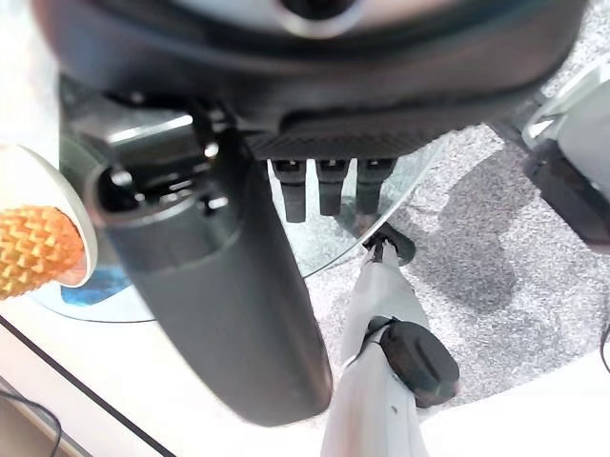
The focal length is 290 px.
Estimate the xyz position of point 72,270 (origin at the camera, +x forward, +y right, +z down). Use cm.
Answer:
(26.0, -20.6, 2.9)

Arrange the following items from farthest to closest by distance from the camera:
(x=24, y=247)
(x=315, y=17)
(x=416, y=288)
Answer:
(x=416, y=288) > (x=24, y=247) > (x=315, y=17)

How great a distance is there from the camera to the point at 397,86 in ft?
0.168

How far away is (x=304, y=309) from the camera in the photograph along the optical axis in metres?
0.074

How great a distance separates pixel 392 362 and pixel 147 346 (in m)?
1.151

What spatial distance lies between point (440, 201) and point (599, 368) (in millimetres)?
442

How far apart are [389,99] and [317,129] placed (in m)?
0.016

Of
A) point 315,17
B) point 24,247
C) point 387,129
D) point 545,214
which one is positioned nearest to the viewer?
point 315,17

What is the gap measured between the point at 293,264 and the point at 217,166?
29 mm

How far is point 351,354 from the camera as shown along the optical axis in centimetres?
28.7

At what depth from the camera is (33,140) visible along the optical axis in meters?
0.311

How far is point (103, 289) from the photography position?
297mm

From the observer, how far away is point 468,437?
69.4 centimetres

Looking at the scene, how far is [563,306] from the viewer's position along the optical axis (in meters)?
0.524

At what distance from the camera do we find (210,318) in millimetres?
60

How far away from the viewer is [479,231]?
0.531m

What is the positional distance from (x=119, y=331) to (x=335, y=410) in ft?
4.074

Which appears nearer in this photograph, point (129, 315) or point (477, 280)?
point (129, 315)

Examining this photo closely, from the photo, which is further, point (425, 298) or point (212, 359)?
point (425, 298)

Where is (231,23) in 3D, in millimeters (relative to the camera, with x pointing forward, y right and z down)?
(42, -10, -31)

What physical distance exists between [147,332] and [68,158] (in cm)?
101.8

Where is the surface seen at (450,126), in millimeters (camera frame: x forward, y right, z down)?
(62, 32, -24)

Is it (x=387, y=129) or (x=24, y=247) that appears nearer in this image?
(x=387, y=129)
